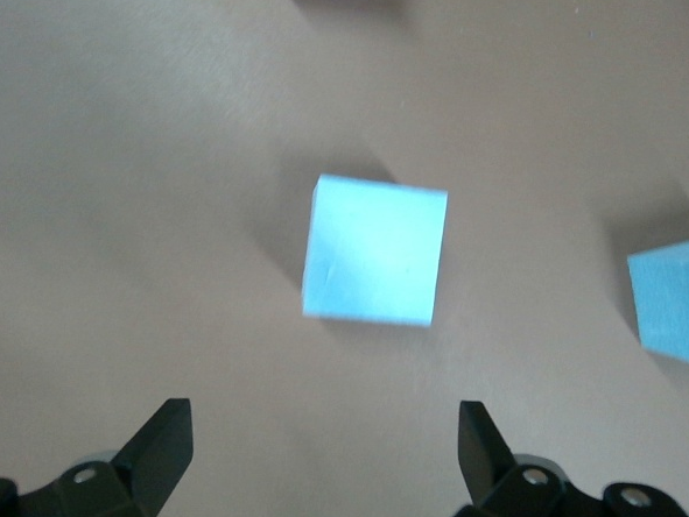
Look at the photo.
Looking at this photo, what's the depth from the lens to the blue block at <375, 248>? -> about 20.5 cm
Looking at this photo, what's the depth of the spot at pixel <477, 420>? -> about 13.4 cm
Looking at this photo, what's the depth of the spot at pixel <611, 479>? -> about 28.9 cm
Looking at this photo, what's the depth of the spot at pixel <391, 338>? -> about 26.9 cm
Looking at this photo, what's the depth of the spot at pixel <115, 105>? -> about 24.7 cm
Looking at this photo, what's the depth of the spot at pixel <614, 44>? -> about 26.9 cm
